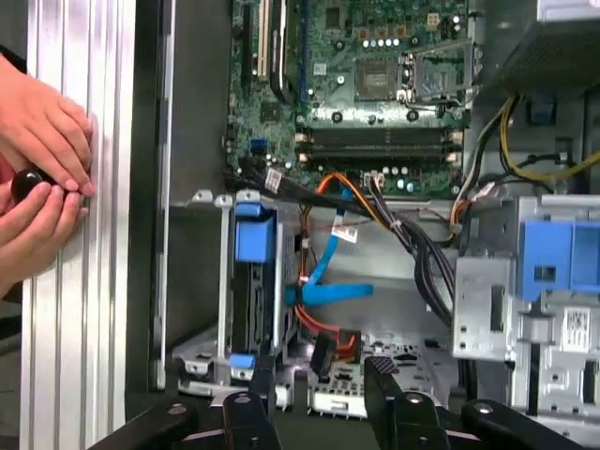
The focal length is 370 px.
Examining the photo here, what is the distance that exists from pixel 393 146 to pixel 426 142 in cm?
3.1

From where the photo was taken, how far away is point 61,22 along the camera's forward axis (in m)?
0.481

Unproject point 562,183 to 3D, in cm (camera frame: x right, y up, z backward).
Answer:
(24.6, 4.3, -34.1)

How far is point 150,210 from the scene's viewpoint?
0.256 metres

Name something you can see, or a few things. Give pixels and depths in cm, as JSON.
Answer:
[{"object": "table", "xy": [89, 328], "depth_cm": 47.1}]

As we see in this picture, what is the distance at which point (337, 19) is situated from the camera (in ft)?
1.264

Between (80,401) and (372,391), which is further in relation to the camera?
(80,401)

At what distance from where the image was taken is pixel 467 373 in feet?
0.800

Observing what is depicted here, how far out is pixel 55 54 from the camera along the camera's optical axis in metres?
0.483

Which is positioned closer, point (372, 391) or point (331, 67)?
point (372, 391)

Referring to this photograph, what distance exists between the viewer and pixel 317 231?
395 millimetres

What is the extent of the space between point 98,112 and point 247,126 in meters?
0.210

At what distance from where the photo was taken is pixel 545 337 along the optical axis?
0.213 metres

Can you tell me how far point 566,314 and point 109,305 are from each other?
0.469m

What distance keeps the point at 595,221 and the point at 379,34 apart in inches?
10.51

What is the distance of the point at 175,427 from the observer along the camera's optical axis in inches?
3.88

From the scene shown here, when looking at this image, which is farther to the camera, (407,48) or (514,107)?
(407,48)

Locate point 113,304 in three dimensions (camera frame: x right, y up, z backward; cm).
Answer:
(-23.2, -9.5, -46.7)
